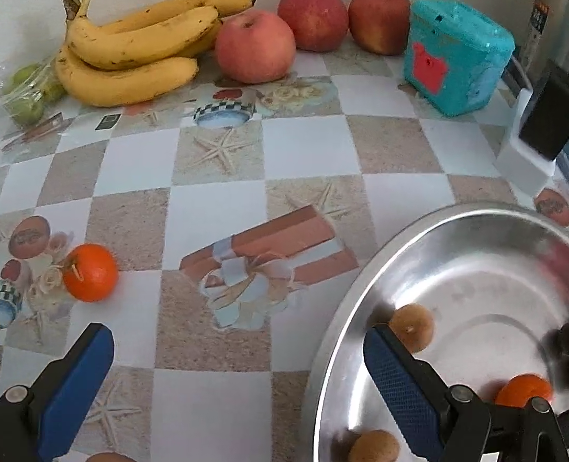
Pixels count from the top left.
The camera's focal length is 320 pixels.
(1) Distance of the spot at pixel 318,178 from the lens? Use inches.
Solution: around 8.5 in
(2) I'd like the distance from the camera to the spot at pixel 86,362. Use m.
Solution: around 0.079 m
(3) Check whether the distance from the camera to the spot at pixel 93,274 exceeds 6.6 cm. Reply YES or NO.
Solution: YES
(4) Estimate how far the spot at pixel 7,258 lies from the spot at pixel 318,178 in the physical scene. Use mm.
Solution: around 262 mm
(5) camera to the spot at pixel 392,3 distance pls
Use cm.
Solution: around 25.2 cm
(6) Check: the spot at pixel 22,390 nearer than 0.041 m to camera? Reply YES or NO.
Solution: NO
